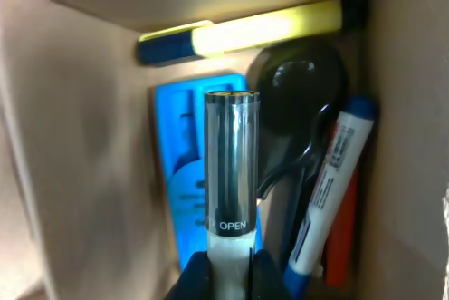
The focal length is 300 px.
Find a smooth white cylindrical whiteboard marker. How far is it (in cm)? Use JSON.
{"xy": [355, 121], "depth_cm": 13.5}
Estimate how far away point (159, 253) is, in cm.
21.0
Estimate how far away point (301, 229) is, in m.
0.165
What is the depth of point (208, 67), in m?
0.180
